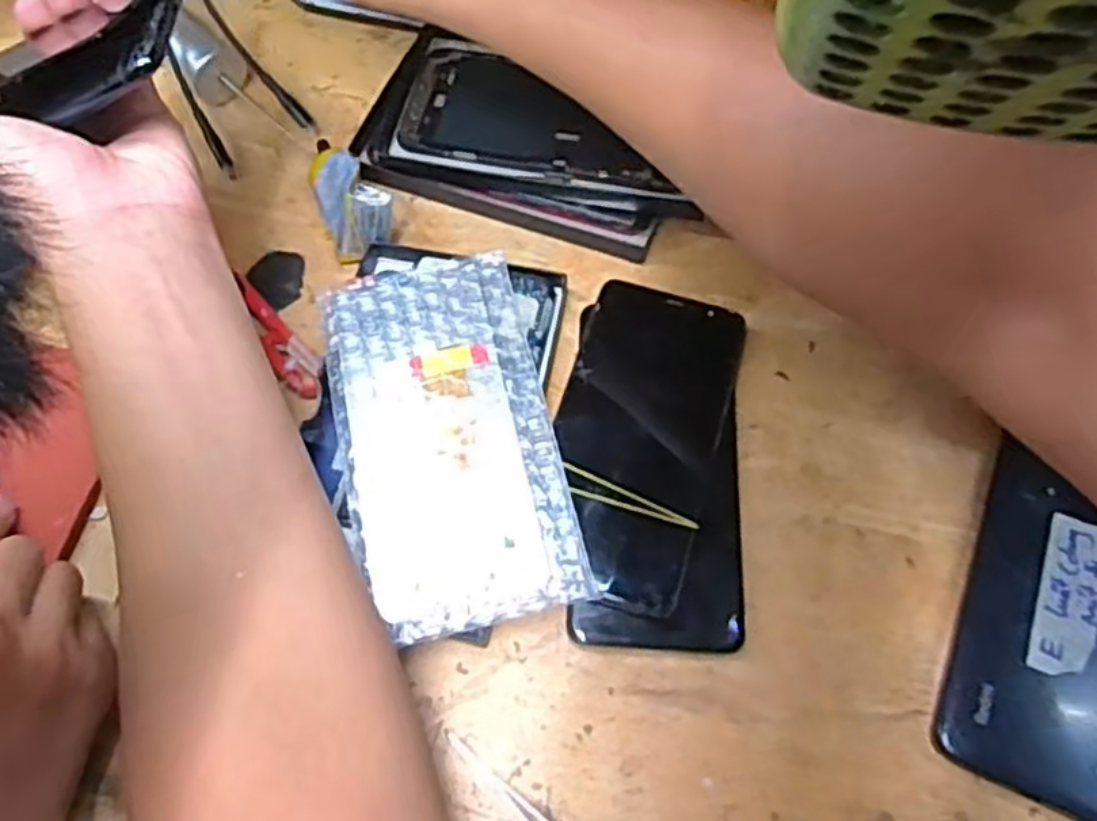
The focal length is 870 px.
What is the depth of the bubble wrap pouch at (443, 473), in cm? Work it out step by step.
Edges: (405, 267), (491, 631)
Actual size ~ 16.3 cm
Apparent size = sqrt((491 - 405)**2 + (631 - 267)**2) = 374 px
Depth = focal length * actual size / apparent size = 870 * 16.3 / 374 = 37.9 cm
